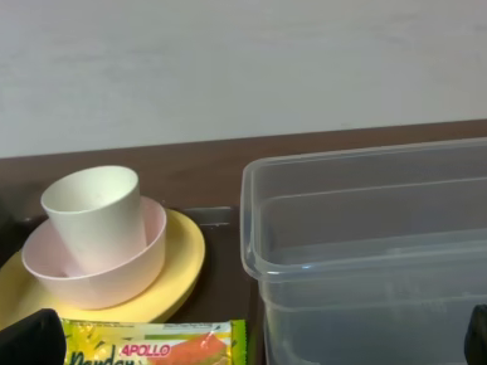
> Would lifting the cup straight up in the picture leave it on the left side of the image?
yes
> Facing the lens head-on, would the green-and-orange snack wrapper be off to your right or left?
right
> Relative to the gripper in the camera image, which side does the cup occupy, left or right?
left
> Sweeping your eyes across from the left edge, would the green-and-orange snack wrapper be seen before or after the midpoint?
before
